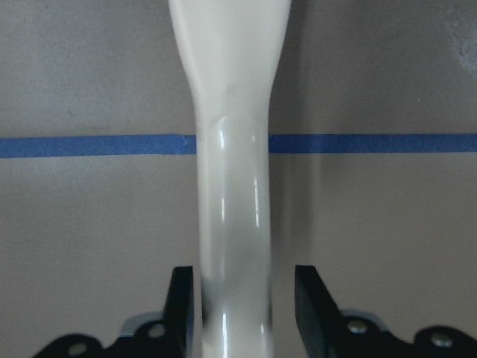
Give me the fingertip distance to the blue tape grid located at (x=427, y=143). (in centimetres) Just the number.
11.5
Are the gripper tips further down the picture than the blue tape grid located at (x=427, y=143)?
yes
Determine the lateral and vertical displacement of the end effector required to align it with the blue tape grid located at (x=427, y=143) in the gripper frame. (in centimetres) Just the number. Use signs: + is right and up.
9.1, 5.1
